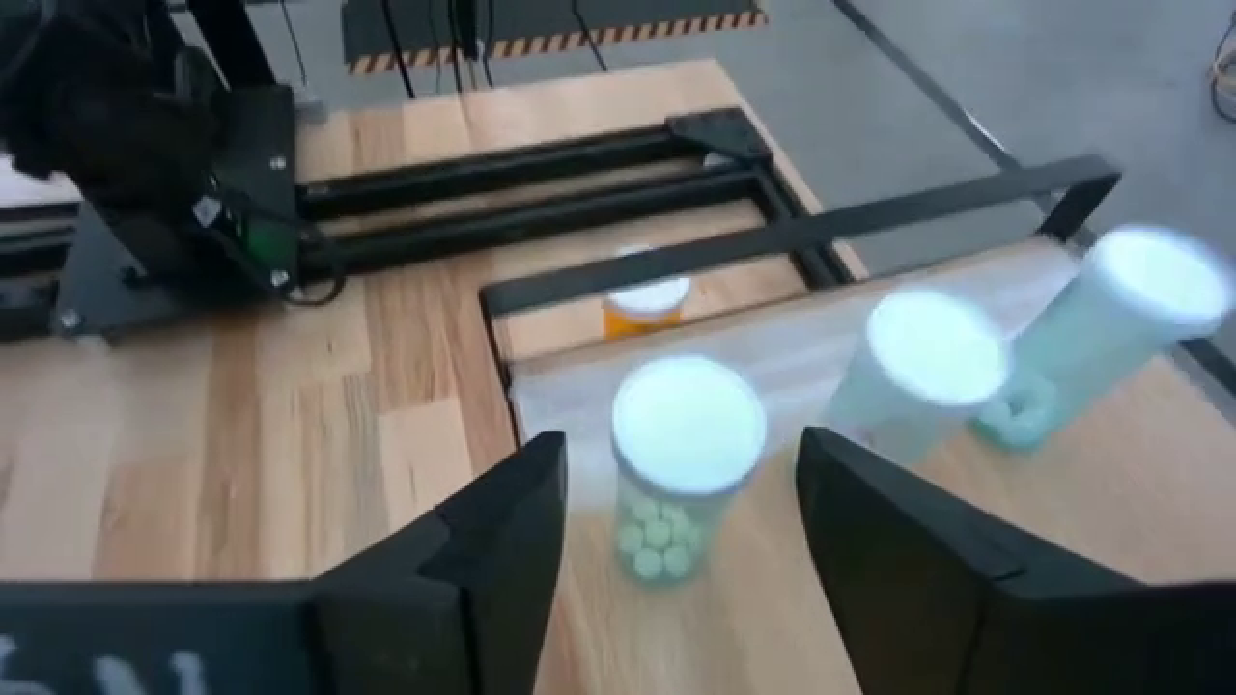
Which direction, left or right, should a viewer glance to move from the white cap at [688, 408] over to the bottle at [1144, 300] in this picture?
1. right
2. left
1
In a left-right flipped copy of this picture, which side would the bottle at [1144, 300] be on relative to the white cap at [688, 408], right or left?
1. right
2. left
2
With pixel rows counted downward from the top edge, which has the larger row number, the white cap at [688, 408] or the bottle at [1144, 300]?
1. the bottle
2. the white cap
2
